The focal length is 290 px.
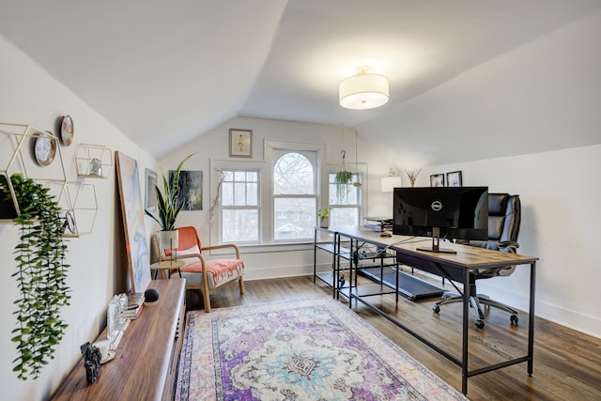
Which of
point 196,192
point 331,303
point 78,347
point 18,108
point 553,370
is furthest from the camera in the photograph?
point 196,192

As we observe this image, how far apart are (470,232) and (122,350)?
2.31 meters

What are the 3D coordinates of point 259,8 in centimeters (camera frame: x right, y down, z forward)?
(-23, -109, 166)

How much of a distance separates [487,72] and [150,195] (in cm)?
351

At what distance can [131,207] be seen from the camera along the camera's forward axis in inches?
81.9

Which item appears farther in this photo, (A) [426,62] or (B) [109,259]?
(A) [426,62]

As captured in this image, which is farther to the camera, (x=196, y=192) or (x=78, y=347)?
(x=196, y=192)

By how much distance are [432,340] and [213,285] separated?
2.19 meters

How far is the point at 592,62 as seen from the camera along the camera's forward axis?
2.05m

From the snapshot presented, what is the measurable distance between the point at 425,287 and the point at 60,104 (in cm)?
399

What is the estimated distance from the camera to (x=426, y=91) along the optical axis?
3193 mm

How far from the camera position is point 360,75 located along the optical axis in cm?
239

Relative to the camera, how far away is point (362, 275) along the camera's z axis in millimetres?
4488

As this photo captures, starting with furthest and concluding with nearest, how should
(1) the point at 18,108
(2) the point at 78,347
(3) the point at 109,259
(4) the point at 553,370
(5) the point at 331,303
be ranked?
1. (5) the point at 331,303
2. (4) the point at 553,370
3. (3) the point at 109,259
4. (2) the point at 78,347
5. (1) the point at 18,108

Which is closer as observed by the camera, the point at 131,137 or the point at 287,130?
the point at 131,137

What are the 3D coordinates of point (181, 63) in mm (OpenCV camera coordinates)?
(-679, -783, 1669)

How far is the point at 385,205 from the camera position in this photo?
16.7ft

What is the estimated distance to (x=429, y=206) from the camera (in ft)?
7.56

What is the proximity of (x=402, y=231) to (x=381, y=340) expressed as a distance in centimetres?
95

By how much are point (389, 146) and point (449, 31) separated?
8.90ft

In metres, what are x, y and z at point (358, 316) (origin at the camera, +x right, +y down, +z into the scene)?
(0.59, 1.18, 2.97)

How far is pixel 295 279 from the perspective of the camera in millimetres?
4355

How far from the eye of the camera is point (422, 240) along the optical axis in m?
2.77
